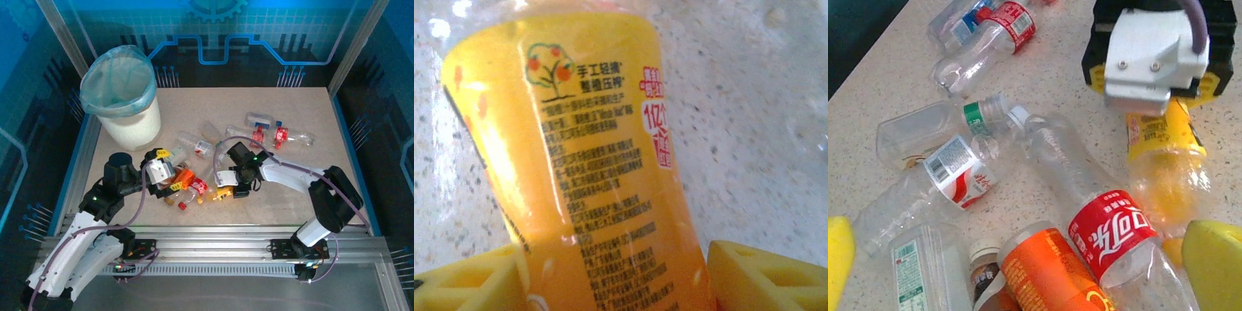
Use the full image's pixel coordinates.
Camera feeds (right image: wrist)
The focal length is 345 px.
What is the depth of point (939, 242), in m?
0.32
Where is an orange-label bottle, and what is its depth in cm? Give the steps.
Pixel: (1051, 281)
Edges: (1020, 309), (1082, 264)
Span in pixels = √((1082 - 1020)² + (309 - 264)²) = 77 px
Actual span ≈ 5.6 cm
Depth = focal length × actual span / span in pixels = 345 × 5.6 / 77 = 25.1 cm
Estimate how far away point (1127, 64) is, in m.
0.22
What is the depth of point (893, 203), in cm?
34.9
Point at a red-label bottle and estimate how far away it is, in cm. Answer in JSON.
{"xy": [1110, 230], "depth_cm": 24.7}
